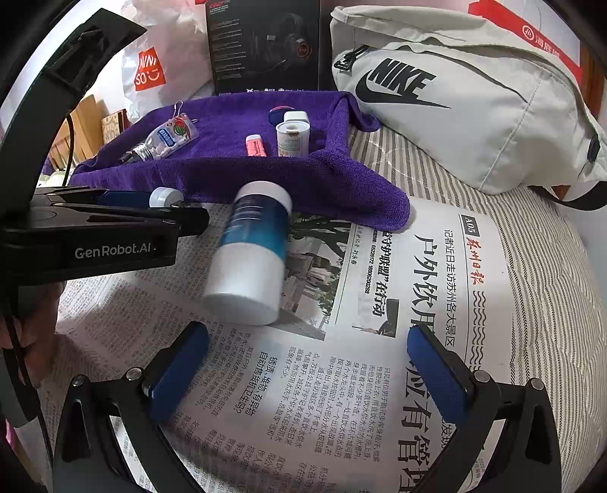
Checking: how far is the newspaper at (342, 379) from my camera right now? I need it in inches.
3.8 in

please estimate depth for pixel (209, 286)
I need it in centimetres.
9.4 cm

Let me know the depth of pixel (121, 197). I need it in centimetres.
13.3 cm

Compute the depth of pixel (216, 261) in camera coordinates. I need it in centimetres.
10.1 cm

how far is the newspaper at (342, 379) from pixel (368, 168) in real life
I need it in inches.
4.7 in

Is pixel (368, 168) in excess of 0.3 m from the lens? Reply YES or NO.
NO

